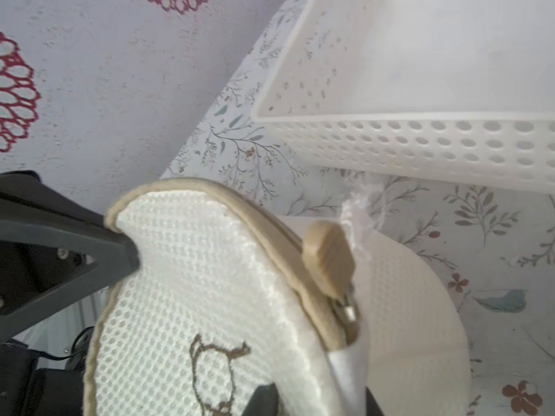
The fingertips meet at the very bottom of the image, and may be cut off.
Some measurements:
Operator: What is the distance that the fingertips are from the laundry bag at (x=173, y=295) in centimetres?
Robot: approx 7.7 centimetres
